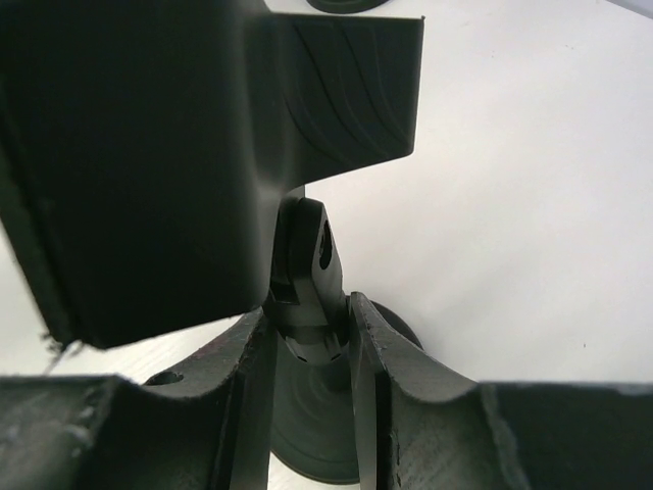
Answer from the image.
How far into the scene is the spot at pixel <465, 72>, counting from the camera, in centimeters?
The camera's distance to the spot at pixel <465, 72> comes out to 35.7 centimetres.
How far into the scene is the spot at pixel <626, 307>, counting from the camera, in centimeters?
The camera's distance to the spot at pixel <626, 307> comes out to 24.1 centimetres.
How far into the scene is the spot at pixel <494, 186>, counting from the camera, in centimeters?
The camera's distance to the spot at pixel <494, 186> comes out to 29.7 centimetres.
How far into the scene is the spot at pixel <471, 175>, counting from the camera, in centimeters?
The camera's distance to the spot at pixel <471, 175> comes out to 30.5 centimetres.
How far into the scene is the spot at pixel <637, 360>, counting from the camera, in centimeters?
The camera's distance to the spot at pixel <637, 360> comes out to 22.6 centimetres.
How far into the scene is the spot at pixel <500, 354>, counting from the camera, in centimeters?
The camera's distance to the spot at pixel <500, 354> comes out to 24.0 centimetres.
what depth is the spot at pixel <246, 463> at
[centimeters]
From the lens, the spot at pixel <246, 463> is about 7.0 centimetres away.
